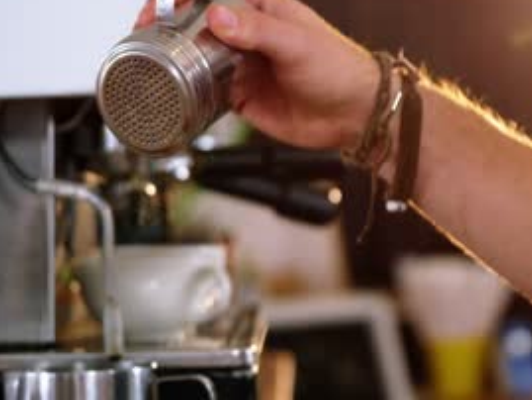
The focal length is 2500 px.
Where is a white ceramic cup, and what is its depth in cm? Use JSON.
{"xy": [161, 288], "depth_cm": 174.9}
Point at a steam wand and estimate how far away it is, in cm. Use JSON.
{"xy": [105, 232], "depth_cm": 170.1}
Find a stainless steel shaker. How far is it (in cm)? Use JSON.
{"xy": [169, 72], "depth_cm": 140.7}
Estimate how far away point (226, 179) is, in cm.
184.8
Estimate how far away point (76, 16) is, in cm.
159.7
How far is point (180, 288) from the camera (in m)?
1.755
